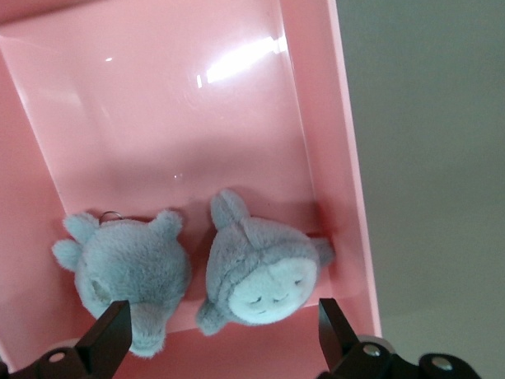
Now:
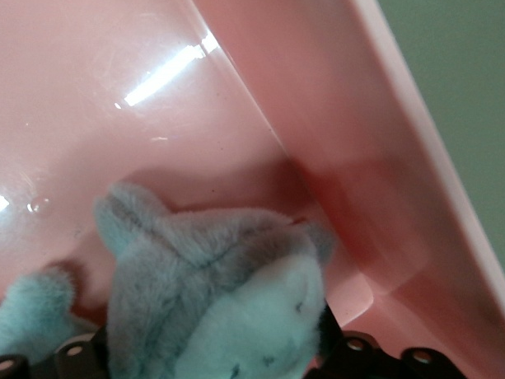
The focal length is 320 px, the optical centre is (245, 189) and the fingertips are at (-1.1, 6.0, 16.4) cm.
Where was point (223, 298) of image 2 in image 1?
[262, 267]
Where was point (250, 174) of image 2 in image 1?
[295, 206]
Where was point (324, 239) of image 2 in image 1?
[327, 252]
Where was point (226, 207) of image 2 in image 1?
[277, 221]
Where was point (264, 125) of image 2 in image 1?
[307, 176]
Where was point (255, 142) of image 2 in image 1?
[301, 188]
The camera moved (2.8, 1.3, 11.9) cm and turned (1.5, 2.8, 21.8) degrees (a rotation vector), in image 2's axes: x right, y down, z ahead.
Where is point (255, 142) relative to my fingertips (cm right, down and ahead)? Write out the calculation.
Match in image 1: (301, 188)
Lens distortion: small
With the camera's turn undone = (301, 188) rotated by (-1.5, -2.8, -21.8) degrees = (283, 179)
Shift in y = 179 − 142 = 37 px
Pixels from centre = 179 − 189 = -10 px
Depth = (focal length × move down − pixels from centre × move ahead) / shift = (320 × 1.3 − (-10) × 11.9) / 37 = (416 − (-119)) / 37 = 535 / 37 = 14.5 cm
Right of the camera = (x − centre x) × depth / focal length = (255 − 245) × 14.5 / 320 = 0.5 cm
Down from the camera = (y − centre y) × depth / focal length = (142 − 189) × 14.5 / 320 = -2.1 cm
From the fingertips = (right, down, depth) − fingertips = (0.5, -2.1, 14.5) − (-1.1, 6.0, 16.4) = (1.6, -8.1, -1.9) cm
Between the fingers? no
